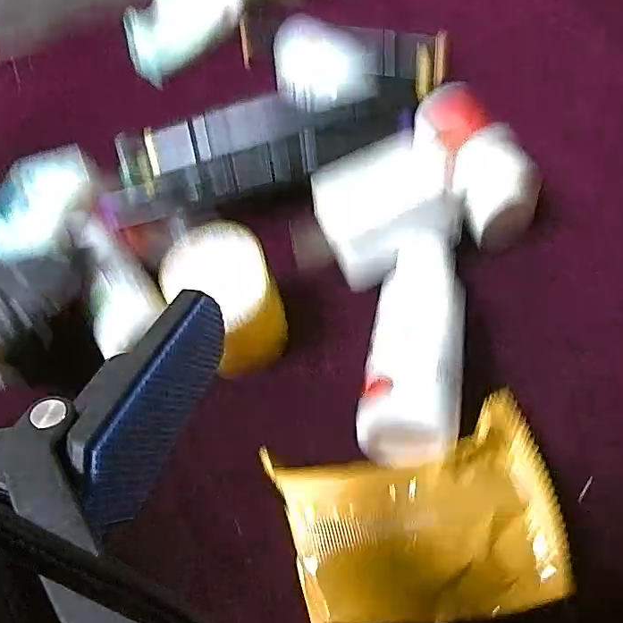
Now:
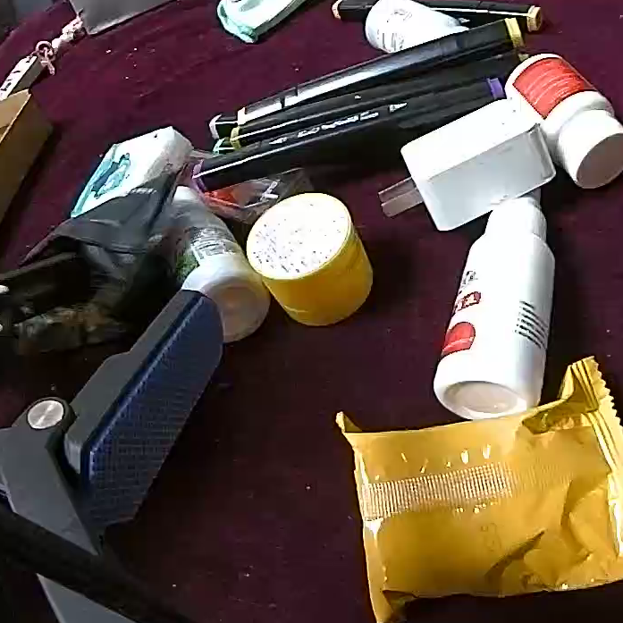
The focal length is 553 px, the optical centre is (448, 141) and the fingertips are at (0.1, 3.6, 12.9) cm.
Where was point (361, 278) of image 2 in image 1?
[275, 323]
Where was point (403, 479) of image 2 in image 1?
[336, 518]
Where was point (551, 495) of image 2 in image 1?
[477, 527]
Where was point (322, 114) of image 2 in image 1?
[232, 149]
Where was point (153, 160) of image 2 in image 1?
[62, 191]
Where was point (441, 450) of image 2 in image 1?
[369, 489]
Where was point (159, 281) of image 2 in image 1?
[73, 318]
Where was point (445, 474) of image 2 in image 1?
[375, 511]
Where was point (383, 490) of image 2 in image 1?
[318, 528]
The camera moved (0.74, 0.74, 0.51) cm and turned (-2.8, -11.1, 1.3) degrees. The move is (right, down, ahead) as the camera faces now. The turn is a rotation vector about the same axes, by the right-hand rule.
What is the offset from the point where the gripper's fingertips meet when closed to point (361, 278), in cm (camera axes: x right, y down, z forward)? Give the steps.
Same point in image 1: (275, 323)
Lens distortion: too large to triangulate
Depth by eye: about 19.0 cm
Right of the camera: about -3.1 cm
Down from the camera: about 4.9 cm
Offset = (right, down, depth) - fingertips = (-3.1, 4.9, 19.0) - (0.1, 3.6, 12.9) = (-3.2, 1.3, 6.1) cm
Between the fingers? no
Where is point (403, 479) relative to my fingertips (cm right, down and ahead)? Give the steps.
Same point in image 1: (336, 518)
Lens distortion: too large to triangulate
Depth by eye: about 12.0 cm
Right of the camera: about -1.1 cm
Down from the camera: about 8.5 cm
Offset = (right, down, depth) - fingertips = (-1.1, 8.5, 12.0) - (0.1, 3.6, 12.9) = (-1.2, 4.9, -0.9) cm
Between the fingers? no
